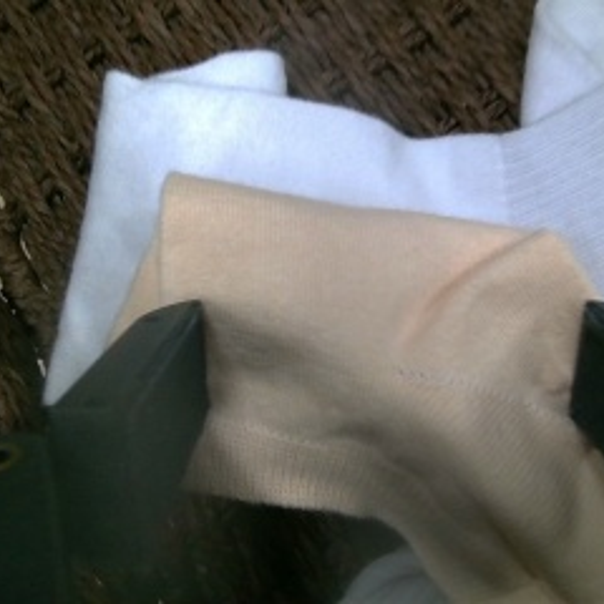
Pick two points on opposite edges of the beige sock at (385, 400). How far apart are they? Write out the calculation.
Actual span ≈ 5.6 cm
Opposite edges: (368, 515), (415, 214)
Apparent span = √((415 - 368)² + (515 - 214)²) = 305 px
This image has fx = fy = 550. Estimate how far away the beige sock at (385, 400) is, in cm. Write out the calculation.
Distance from the camera = focal length · actual span / apparent span = 550 · 5.6 / 305 = 10.1 cm
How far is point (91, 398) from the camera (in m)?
0.065
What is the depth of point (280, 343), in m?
0.097
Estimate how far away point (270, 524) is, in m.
0.133
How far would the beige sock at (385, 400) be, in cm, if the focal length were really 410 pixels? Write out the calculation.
Distance from the camera = focal length · actual span / apparent span = 410 · 5.6 / 305 = 7.5 cm
